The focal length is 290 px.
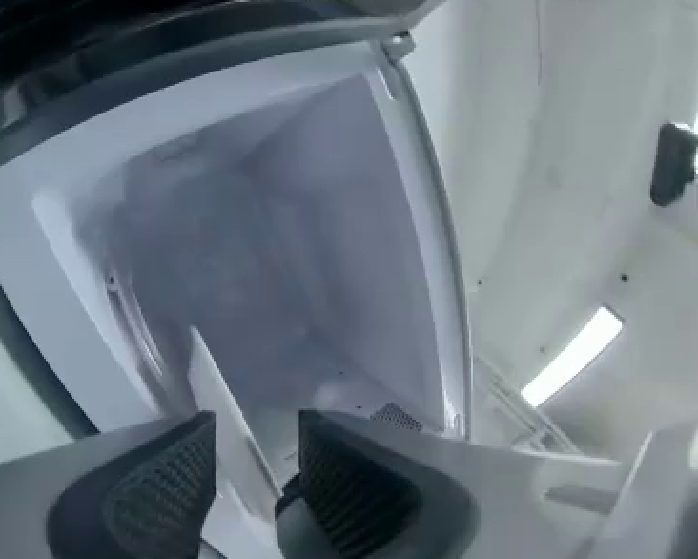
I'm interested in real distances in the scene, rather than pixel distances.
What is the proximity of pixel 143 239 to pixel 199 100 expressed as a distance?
27.6 cm

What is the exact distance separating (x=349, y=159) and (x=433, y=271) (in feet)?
0.30

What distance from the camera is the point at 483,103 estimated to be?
201.0 cm

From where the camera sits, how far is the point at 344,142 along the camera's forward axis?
0.608ft

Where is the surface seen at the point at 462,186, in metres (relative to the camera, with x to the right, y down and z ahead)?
(0.987, -0.775, 2.478)

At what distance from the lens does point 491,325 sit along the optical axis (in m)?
3.08

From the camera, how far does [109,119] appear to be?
76mm

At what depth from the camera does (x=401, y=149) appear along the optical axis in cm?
16.5

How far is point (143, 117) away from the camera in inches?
3.34

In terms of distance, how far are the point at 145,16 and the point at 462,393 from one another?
0.989ft

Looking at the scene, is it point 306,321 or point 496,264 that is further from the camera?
point 496,264

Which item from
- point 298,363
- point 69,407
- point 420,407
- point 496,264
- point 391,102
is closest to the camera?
point 69,407

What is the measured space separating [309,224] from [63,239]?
0.26 m

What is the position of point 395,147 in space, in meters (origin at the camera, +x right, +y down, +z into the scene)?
(0.029, -0.074, 0.163)

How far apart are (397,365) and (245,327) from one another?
22.6cm

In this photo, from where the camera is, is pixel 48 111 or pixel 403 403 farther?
pixel 403 403

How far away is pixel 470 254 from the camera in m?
2.77

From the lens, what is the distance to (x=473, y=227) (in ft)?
8.57

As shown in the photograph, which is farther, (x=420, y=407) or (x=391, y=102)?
(x=420, y=407)

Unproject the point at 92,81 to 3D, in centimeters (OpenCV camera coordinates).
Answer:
(-7.2, -6.3, 5.3)

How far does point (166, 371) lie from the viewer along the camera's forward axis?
0.15m

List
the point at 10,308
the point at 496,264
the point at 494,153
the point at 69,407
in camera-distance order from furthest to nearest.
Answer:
the point at 496,264
the point at 494,153
the point at 69,407
the point at 10,308

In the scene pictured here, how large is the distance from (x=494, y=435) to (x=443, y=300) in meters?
4.29
